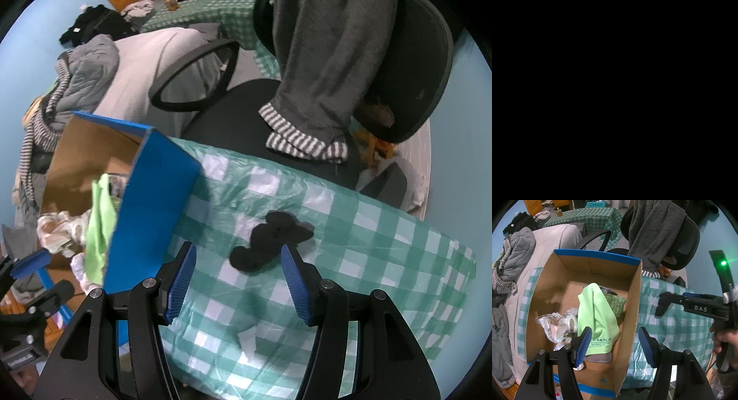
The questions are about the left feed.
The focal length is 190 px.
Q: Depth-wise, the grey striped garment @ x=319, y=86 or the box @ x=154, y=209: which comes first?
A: the box
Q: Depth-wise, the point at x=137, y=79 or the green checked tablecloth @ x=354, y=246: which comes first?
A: the green checked tablecloth @ x=354, y=246
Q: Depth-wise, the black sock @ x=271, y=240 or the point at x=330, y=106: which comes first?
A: the black sock @ x=271, y=240
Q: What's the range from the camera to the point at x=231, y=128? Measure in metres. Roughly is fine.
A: 0.50 metres
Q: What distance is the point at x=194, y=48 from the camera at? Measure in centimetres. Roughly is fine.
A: 77 centimetres
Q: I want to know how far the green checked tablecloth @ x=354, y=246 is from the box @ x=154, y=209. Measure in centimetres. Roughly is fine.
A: 23 centimetres
